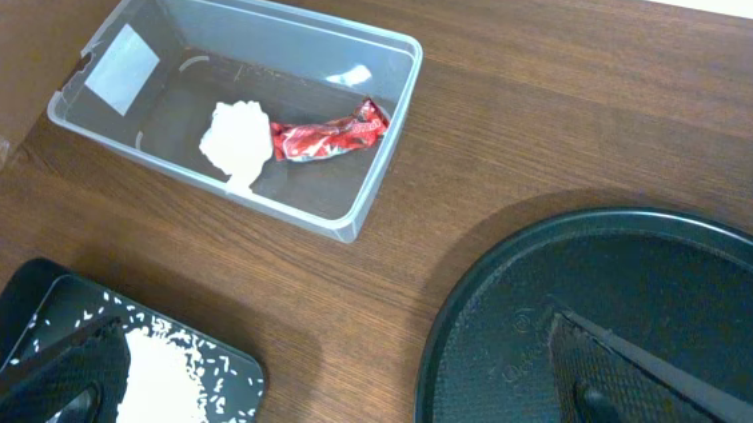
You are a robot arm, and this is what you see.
1. How far forward of the tool tip is the red wrapper at pixel (303, 142), along the tool axis?
Approx. 13.3 in
2. Measure the sideways offset of the red wrapper at pixel (303, 142) from the jaws.
Left by 1.5 in
